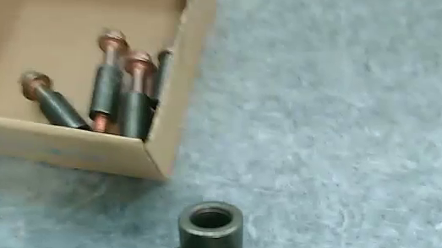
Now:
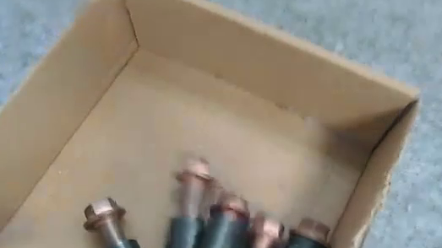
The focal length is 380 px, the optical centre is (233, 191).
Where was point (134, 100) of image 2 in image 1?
[39, 19]
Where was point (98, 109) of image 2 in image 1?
[15, 32]
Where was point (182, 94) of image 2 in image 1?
[72, 5]
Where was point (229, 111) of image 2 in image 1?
[108, 6]
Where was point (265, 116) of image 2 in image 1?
[134, 2]
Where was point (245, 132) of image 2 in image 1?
[122, 16]
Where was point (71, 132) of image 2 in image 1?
out of view
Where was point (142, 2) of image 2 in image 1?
out of view
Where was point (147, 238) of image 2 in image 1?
[68, 97]
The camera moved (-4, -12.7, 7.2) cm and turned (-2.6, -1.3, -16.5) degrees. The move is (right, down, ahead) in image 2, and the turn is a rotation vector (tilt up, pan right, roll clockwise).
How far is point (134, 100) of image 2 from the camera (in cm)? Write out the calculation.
Same point in image 1: (39, 19)
Lens distortion: small
Without the rotation = (39, 19) rotated by (2.6, 1.3, 16.5) degrees = (105, -48)
Disparity in y = -48 - 100 = -148 px
Pixels from centre = -48 - 191 = -239 px
Depth = (focal length * move down - pixels from centre * move ahead) / disparity = (380 * (-12.7) - (-239) * 7.2) / (-148) = (-4826 - (-1720.8)) / (-148) = -3105.2 / (-148) = 21.0 cm
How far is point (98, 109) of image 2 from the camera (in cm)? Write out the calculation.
Same point in image 1: (15, 32)
Lens distortion: small
Without the rotation = (15, 32) rotated by (2.6, 1.3, 16.5) degrees = (78, -42)
Disparity in y = -42 - 109 = -151 px
Pixels from centre = -42 - 191 = -233 px
Depth = (focal length * move down - pixels from centre * move ahead) / disparity = (380 * (-12.7) - (-233) * 7.2) / (-151) = (-4826 - (-1677.6)) / (-151) = -3148.4 / (-151) = 20.9 cm
